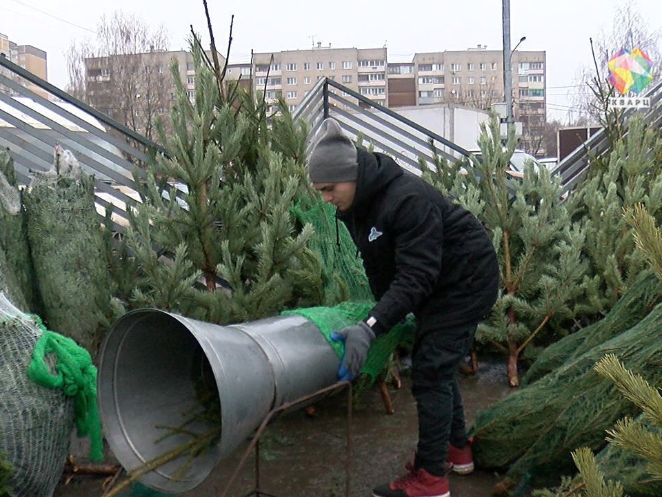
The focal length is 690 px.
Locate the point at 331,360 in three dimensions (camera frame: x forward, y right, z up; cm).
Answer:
(284, 0, -46)

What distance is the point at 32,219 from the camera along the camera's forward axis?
420 cm

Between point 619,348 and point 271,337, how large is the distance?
64.8 inches

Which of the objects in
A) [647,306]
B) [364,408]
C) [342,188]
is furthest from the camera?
[364,408]

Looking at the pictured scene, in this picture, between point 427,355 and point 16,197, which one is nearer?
point 427,355

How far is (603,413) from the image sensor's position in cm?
296

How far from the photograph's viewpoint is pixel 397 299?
2906 millimetres

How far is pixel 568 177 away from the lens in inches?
296

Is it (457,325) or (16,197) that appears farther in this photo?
(16,197)

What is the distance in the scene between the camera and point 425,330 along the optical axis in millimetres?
3267

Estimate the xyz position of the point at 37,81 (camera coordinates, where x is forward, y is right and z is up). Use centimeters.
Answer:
(499, -216, 123)

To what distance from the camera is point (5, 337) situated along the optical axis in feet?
9.80

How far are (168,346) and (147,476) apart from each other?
588 millimetres

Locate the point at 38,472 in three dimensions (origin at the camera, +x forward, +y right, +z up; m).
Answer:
(3.00, -1.30, -0.99)

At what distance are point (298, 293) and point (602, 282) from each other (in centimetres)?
244

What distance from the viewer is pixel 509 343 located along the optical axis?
5141mm

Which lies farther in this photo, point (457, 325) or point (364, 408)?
point (364, 408)

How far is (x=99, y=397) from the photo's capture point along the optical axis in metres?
2.67

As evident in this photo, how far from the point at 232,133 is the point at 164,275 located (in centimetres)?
106

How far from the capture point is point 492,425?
3573 millimetres

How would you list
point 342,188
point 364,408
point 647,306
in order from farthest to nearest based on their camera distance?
point 364,408 → point 647,306 → point 342,188

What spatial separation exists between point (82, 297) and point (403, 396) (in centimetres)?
226

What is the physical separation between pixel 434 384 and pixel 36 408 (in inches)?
70.5
